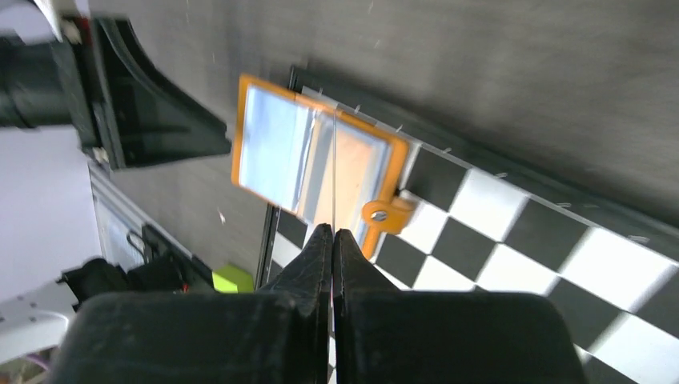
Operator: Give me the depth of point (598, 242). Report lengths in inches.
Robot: about 7.2 in
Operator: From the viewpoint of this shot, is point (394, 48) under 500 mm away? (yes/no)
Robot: yes
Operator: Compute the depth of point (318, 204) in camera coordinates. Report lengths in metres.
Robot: about 0.279 m
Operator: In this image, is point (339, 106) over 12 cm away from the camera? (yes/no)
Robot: yes
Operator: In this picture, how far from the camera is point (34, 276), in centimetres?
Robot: about 66.9 cm
